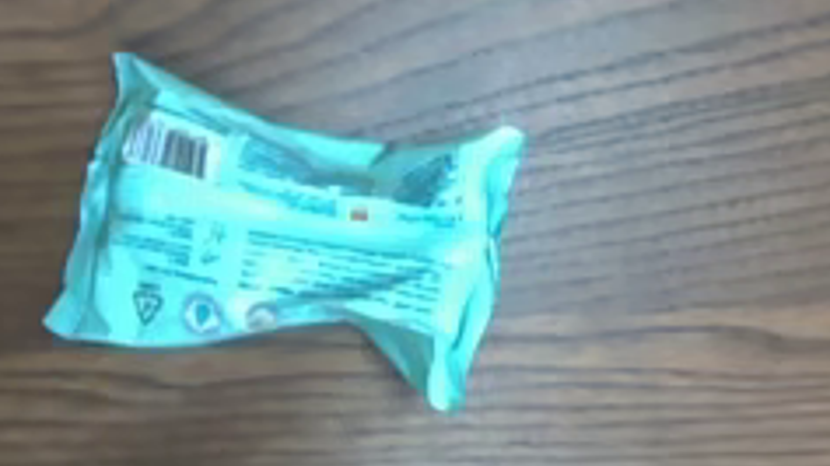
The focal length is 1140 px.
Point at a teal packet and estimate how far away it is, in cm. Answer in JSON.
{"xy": [260, 225], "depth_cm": 32.7}
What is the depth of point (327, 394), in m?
0.355
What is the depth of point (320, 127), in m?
0.361
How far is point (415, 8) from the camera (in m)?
0.369
